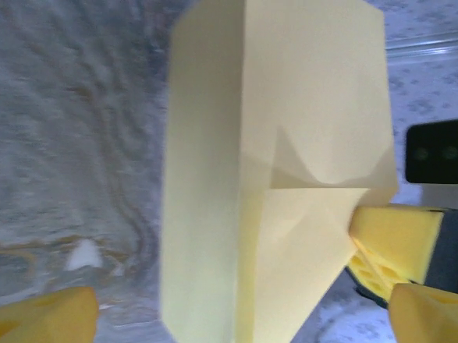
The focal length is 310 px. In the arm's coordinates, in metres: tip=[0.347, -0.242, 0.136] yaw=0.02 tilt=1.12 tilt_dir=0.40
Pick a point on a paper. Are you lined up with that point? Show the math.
Paper: at (278, 146)
Spot straight below the gripper: (30, 248)
Error right in the picture ≈ 0.042 m
Error up in the picture ≈ 0.048 m
Picture right, in the arm's axes = (cos(yaw), sin(yaw)) = (cos(0.02), sin(0.02)) = (1.000, 0.020)
Picture up, in the arm's axes = (-sin(yaw), cos(yaw)) = (-0.020, 1.000)
Move = error right × picture right + error up × picture up = 0.042 × (1.000, 0.020) + 0.048 × (-0.020, 1.000) = (0.041, 0.049) m
Goal = tip + move = (0.347, -0.242) + (0.041, 0.049) = (0.388, -0.193) m
Distance to move = √(0.041² + 0.049²) = 0.064 m
Lined up (within 0.02 m)? 0.064 ≥ 0.02, so no
